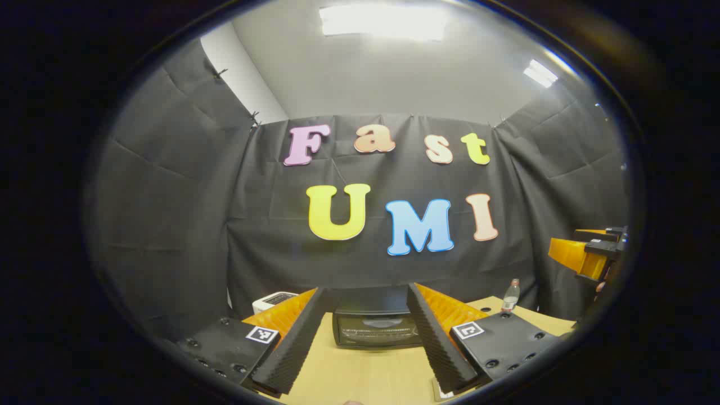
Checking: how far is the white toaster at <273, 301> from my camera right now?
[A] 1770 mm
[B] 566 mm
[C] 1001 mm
B
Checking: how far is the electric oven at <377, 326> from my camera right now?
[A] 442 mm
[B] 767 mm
A
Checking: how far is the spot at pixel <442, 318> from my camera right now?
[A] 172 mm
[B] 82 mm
B
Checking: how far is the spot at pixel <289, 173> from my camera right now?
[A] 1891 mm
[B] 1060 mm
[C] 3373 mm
B
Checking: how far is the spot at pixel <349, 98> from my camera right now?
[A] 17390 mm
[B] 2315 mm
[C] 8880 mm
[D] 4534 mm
B
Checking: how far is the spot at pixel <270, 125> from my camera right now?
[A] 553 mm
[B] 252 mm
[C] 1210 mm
C
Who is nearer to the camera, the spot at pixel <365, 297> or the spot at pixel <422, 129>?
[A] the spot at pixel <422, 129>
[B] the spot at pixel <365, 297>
B
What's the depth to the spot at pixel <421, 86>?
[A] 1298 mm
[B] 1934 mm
B
